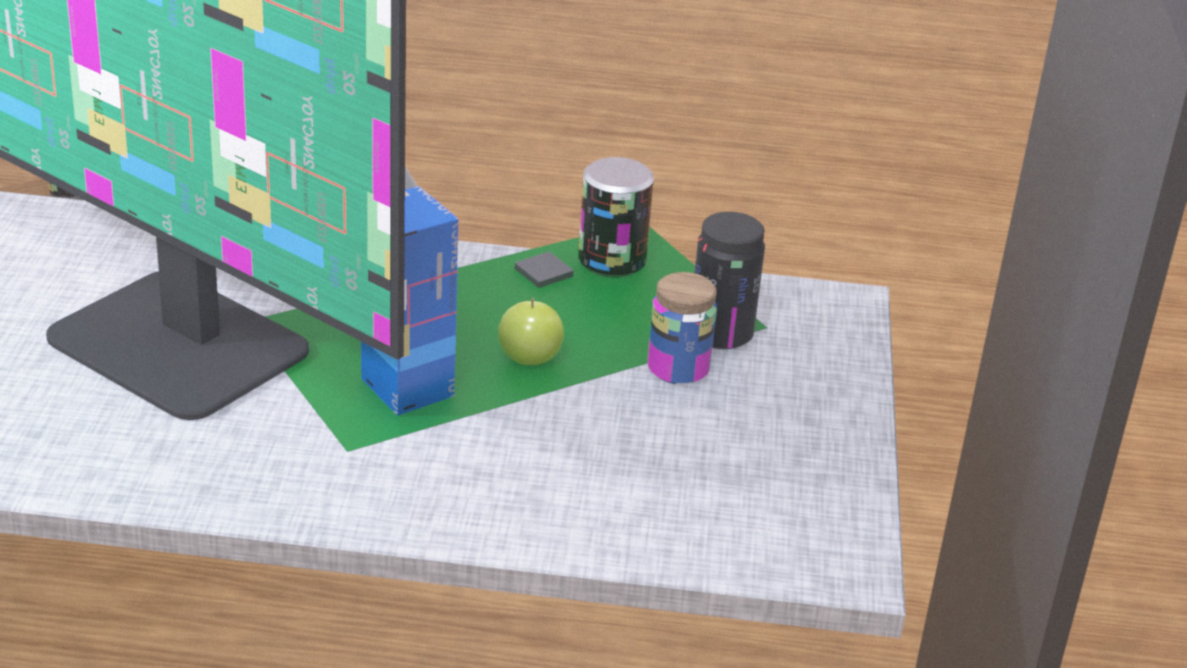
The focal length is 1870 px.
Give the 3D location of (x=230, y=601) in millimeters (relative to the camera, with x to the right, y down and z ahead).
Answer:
(-553, 407, 2848)

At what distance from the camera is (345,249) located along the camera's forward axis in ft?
5.301

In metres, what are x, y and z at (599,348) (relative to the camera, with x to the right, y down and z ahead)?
(0.006, 0.015, 1.885)

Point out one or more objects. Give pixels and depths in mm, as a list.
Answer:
- can (615, 216): 1953 mm
- box (422, 312): 1722 mm

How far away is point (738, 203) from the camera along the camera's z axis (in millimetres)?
3972

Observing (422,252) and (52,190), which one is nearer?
(422,252)

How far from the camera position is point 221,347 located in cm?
182.9

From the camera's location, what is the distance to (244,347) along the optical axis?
72.05 inches

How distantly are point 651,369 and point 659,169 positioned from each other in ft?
7.451

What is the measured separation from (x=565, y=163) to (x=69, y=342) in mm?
2331

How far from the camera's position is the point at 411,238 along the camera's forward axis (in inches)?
65.75

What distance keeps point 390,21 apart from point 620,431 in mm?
491

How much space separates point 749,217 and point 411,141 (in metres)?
2.339

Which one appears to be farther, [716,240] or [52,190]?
[52,190]

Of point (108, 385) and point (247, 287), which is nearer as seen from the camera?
point (108, 385)

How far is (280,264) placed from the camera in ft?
5.516

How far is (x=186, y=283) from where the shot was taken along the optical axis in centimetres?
180.0

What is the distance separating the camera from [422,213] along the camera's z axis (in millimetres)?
1695
